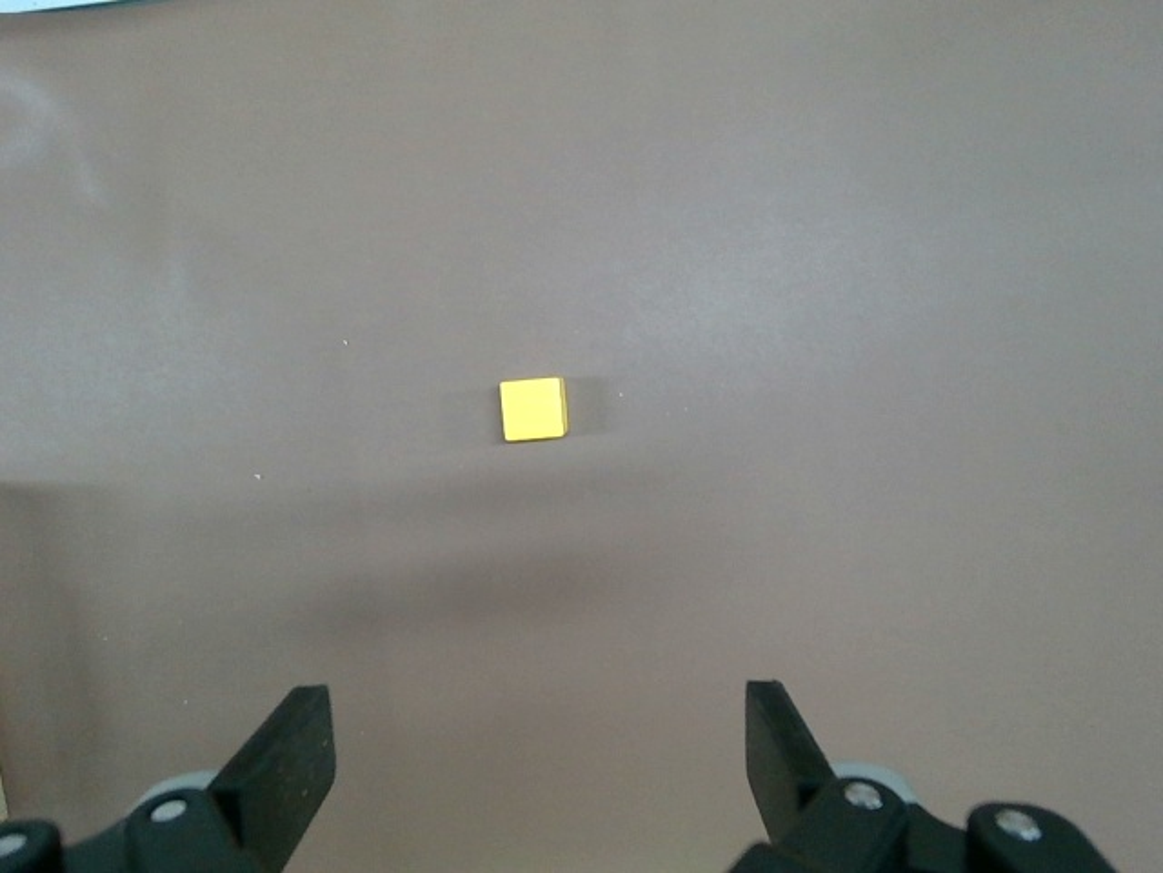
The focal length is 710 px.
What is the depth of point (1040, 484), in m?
0.617
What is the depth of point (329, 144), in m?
0.630
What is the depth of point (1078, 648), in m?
0.628
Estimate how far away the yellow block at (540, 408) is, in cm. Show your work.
Physical size ≈ 5.7 cm
Opposite edges: (501, 412), (566, 406)
Size in the image = √((566 - 501)² + (412 - 406)²) = 65 px
Depth = focal length × physical size / size in the image = 710 × 5.7 / 65 = 62.3 cm
